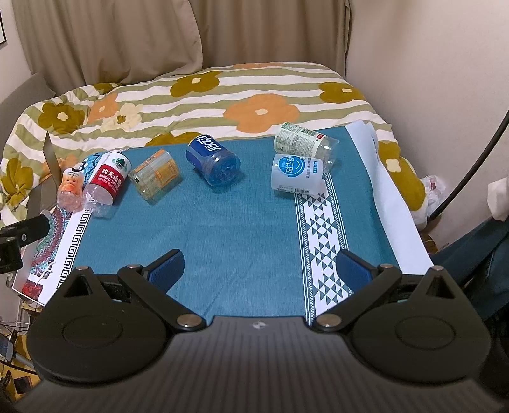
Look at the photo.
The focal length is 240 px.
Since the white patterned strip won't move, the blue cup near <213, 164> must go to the right in the image to meet it.
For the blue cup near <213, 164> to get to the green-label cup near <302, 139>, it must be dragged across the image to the right.
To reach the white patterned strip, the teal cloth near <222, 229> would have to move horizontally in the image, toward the right.
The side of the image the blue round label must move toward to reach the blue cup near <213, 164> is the left.
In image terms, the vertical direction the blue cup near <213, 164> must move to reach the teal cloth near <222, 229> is down.
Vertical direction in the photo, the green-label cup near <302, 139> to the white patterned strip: down.
